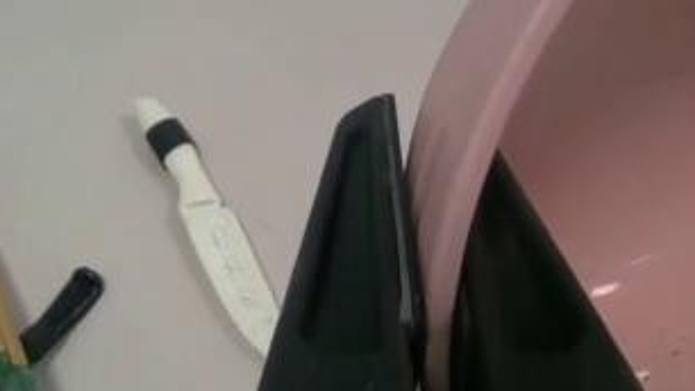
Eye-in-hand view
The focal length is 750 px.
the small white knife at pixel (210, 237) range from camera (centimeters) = 42
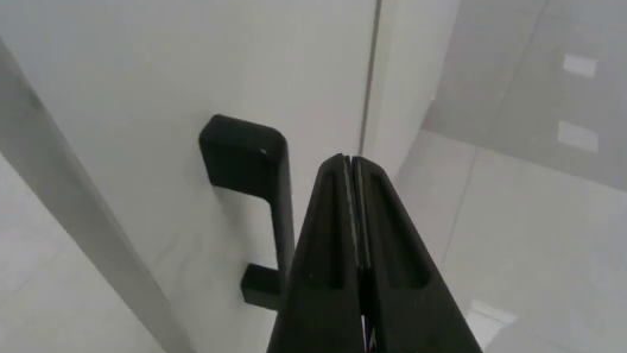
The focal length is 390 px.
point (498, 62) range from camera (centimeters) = 101
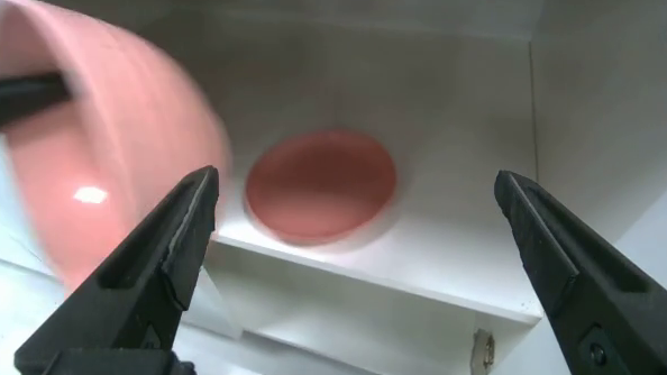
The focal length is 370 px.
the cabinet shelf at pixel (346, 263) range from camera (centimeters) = 38
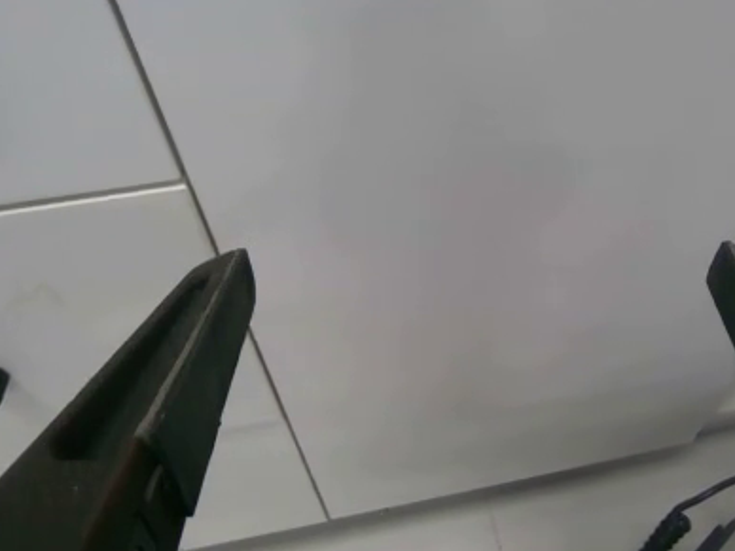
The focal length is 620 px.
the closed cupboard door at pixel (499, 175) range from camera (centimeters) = 31
